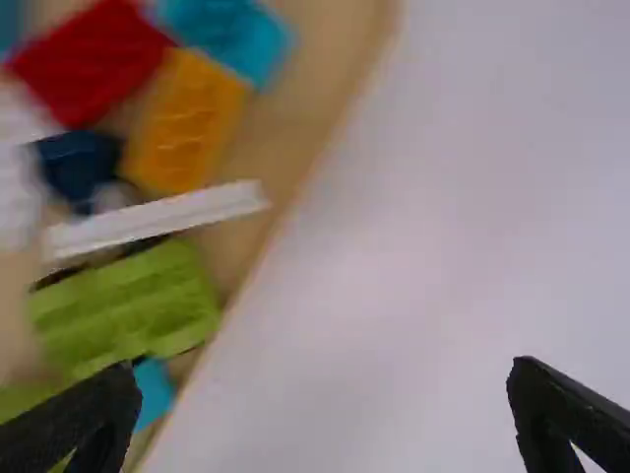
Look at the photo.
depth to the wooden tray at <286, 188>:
0.21 meters.
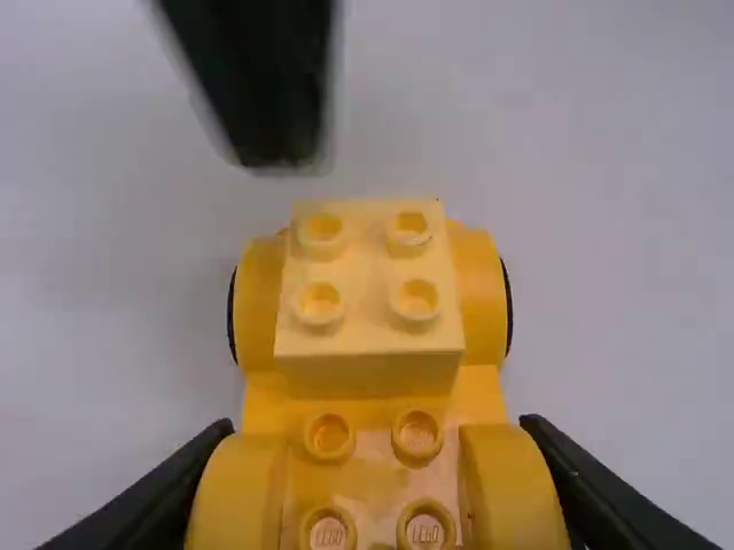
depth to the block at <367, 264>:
0.08 meters.
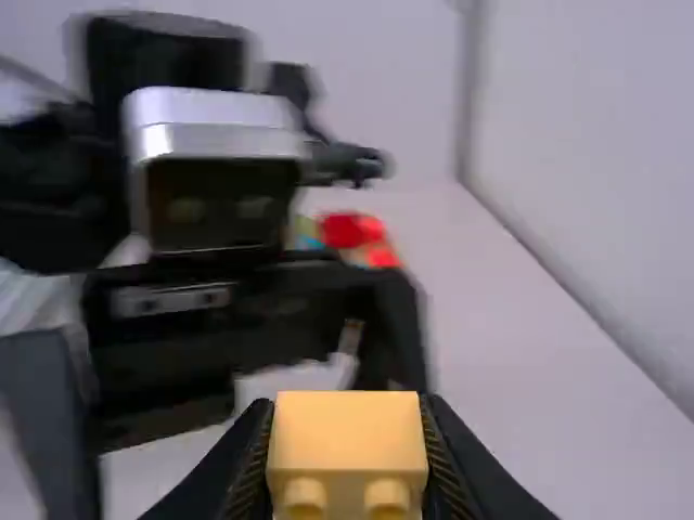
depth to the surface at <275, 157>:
0.11 meters.
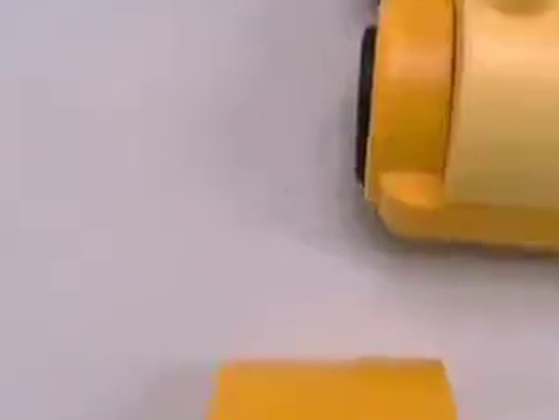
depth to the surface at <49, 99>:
0.15 meters.
